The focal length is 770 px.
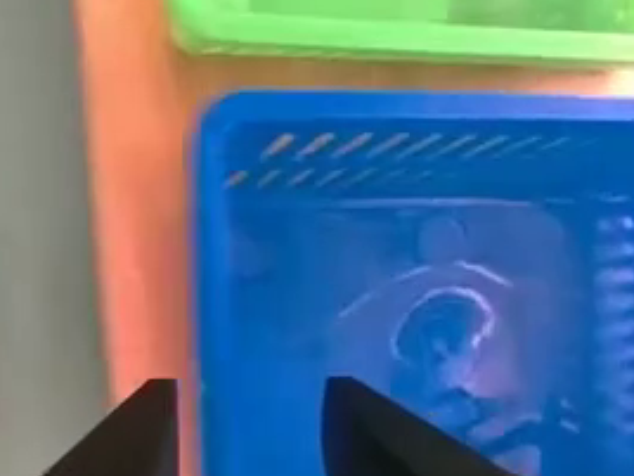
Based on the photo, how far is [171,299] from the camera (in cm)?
17.1

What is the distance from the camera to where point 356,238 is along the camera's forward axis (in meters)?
0.190

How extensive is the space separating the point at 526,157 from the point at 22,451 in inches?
5.68

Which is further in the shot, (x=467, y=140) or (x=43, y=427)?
(x=43, y=427)

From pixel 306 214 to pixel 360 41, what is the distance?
52 mm

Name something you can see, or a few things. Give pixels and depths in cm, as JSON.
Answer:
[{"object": "blue basket", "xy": [483, 342], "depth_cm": 20.5}]

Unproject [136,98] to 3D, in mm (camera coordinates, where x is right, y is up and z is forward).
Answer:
(-40, 31, 170)

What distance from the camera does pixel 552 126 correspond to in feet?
0.471

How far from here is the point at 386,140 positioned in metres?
0.144

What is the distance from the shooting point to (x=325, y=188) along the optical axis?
18.1cm

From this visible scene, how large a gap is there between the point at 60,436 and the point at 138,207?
0.075 metres

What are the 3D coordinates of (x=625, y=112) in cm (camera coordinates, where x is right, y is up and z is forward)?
(5.2, 2.1, 14.3)

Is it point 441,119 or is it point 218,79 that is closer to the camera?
point 441,119

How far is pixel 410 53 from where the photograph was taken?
14.9cm

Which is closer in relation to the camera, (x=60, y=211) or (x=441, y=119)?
(x=441, y=119)

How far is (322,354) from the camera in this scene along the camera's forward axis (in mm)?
187

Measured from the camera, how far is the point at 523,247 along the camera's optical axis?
0.685 ft

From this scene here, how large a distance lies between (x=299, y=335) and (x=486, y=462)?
0.104m
